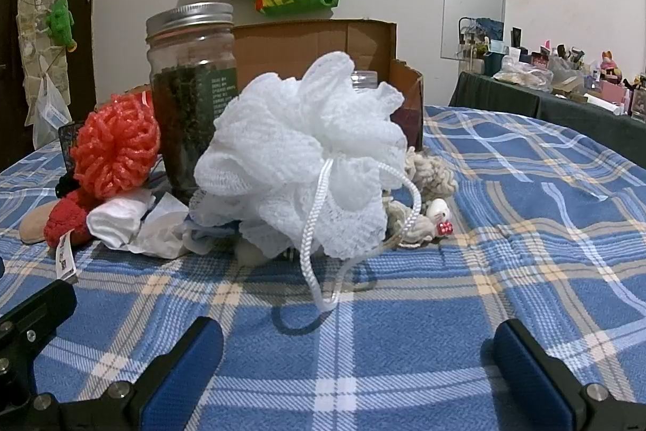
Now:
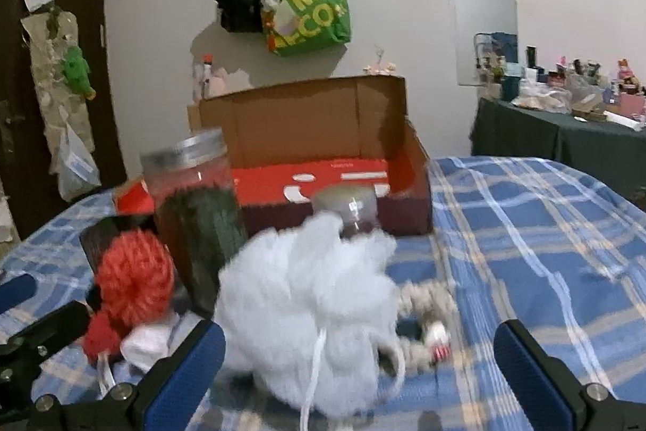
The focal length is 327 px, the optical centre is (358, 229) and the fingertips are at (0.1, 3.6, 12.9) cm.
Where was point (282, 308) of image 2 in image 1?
[290, 121]
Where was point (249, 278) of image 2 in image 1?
[257, 94]
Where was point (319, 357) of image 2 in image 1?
[324, 183]
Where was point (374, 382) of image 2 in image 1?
[382, 227]
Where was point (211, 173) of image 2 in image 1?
[214, 41]
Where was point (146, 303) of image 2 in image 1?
[125, 165]
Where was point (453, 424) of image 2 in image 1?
[466, 293]
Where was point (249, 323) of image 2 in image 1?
[251, 136]
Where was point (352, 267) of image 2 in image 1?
[362, 103]
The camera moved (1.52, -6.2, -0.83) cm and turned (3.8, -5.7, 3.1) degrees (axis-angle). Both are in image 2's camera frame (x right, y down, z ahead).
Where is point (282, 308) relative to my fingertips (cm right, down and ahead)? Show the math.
Match in image 1: (290, 121)
Lens distortion: small
Corrected for the turn = (290, 121) rotated by (-3.8, 5.7, -3.1) degrees = (319, 149)
Parallax in y = 149 - 308 = -159 px
Pixels from centre = 149 - 229 = -80 px
Depth = (focal length × move down - pixels from centre × move ahead) / parallax = (327 × (-6.2) - (-80) × (-0.83)) / (-159) = (-2027.4 - 66.4) / (-159) = -2093.8 / (-159) = 13.2 cm
Right of the camera ≈ -3.2 cm
Down from the camera ≈ 3.3 cm
Offset = (right, down, depth) - fingertips = (-3.2, 3.3, 13.2) - (0.1, 3.6, 12.9) = (-3.3, -0.3, 0.3) cm
Would the fingertips close on that exact spot? maybe
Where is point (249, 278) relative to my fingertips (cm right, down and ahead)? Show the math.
Match in image 1: (257, 94)
Lens distortion: too large to triangulate
Depth by eye ≈ 13.0 cm
Right of the camera ≈ -4.5 cm
Down from the camera ≈ 2.0 cm
Offset = (right, down, depth) - fingertips = (-4.5, 2.0, 13.0) - (0.1, 3.6, 12.9) = (-4.6, -1.6, 0.1) cm
Would the fingertips close on that exact spot? maybe
